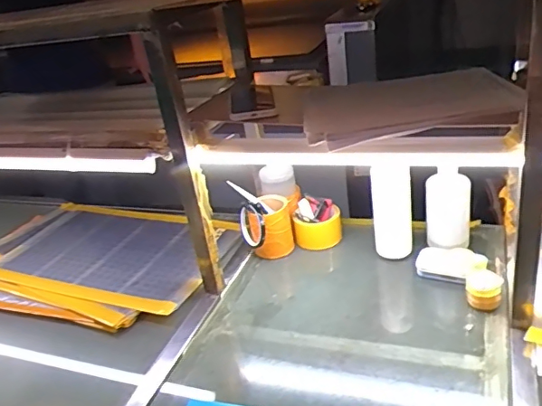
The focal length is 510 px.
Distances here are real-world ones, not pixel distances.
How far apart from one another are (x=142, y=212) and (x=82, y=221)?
5.18 inches

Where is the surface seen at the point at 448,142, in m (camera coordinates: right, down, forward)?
(0.245, -0.084, 0.715)

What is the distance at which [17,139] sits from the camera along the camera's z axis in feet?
2.75

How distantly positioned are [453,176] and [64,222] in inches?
32.10

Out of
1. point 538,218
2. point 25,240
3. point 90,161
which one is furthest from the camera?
point 25,240

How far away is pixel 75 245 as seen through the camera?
1.06 metres

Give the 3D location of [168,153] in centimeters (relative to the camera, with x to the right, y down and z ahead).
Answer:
(-15.9, -7.8, 79.4)

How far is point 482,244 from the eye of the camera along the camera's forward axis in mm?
970

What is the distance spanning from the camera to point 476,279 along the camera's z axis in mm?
820

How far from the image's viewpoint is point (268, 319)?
0.84 m

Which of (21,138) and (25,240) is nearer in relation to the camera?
(21,138)

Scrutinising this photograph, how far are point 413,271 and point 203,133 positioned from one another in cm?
43.6

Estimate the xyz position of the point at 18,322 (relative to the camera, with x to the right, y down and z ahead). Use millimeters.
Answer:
(-449, 212, 907)

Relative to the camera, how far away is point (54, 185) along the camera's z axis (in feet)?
4.32

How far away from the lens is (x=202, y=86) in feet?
3.20

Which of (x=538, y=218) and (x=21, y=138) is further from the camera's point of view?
(x=21, y=138)

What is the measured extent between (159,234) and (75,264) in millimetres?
176

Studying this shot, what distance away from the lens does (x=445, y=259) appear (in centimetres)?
88.8

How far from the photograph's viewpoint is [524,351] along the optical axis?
0.72 m

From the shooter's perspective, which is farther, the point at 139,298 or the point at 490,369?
the point at 139,298

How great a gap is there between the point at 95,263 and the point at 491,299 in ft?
2.33

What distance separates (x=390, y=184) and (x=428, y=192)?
0.07m

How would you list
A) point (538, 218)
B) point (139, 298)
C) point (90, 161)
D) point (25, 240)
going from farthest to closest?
point (25, 240) > point (139, 298) > point (90, 161) > point (538, 218)
